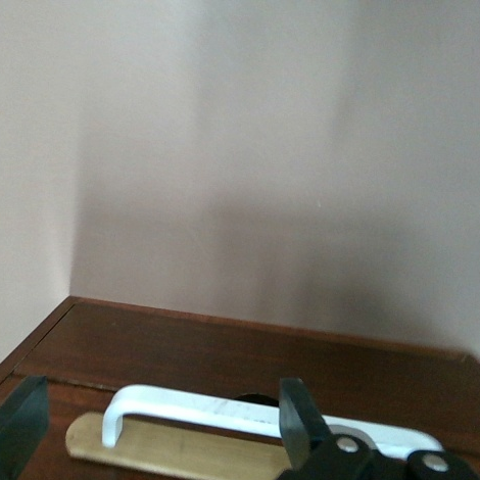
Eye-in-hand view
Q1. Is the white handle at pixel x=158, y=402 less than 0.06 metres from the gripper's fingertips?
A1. Yes

